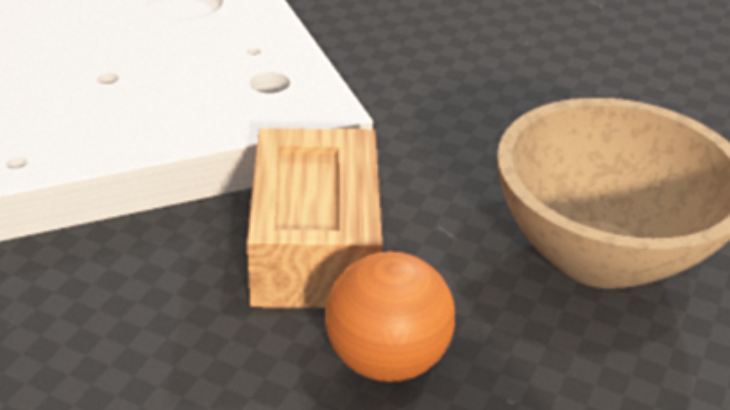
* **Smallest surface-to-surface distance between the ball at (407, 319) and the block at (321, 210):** 4 mm
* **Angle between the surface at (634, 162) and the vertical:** 31 degrees
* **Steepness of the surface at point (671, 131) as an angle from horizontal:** 77 degrees
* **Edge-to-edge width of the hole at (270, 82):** 17 mm
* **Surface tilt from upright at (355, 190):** 90 degrees
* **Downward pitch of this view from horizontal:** 38 degrees
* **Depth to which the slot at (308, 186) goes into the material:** 4 mm
